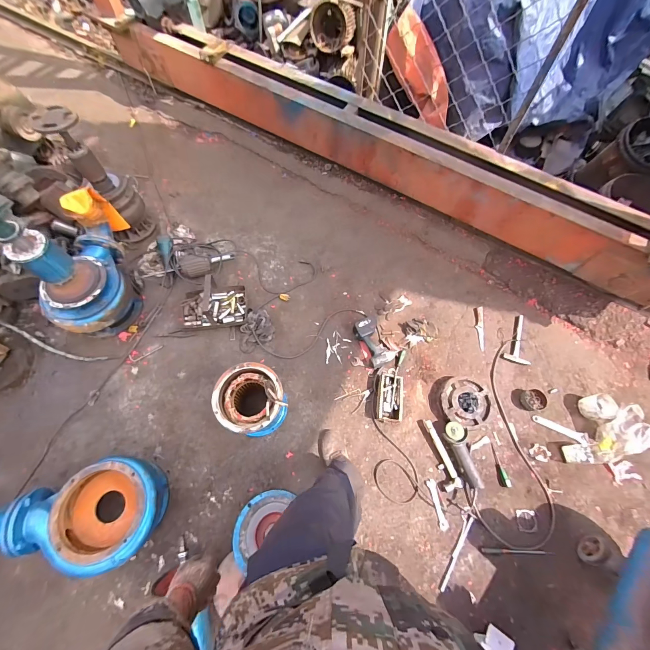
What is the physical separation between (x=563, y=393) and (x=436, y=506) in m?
0.80

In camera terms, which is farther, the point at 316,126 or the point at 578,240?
the point at 316,126

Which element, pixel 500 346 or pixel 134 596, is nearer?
pixel 134 596

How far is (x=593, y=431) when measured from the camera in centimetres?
133.7

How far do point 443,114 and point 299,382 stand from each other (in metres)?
1.72

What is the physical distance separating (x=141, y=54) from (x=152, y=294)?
149.0cm

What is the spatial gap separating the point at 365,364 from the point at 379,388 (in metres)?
0.14

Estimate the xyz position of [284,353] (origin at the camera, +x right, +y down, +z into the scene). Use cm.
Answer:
(-20.2, 13.9, 150.4)

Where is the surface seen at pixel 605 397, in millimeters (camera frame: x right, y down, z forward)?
(1252, 324, 1363)

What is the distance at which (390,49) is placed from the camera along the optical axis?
1.71 metres

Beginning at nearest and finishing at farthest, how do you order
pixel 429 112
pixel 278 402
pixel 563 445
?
pixel 278 402
pixel 563 445
pixel 429 112

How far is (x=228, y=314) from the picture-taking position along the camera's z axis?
149.5 cm

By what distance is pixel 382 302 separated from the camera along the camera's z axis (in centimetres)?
161.9

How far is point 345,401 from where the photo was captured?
4.688 ft

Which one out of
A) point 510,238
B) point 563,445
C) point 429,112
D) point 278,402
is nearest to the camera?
point 278,402

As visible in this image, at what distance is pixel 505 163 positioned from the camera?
4.810 ft

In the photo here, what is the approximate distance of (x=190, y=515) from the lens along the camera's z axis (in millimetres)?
1234

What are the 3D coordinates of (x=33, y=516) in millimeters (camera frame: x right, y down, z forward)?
(-988, 650, 1033)

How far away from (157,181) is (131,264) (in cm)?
62.5

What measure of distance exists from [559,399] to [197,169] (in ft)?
7.72

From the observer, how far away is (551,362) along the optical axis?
1503mm

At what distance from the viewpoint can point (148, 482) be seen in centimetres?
109.5

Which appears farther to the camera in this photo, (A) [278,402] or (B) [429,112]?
(B) [429,112]
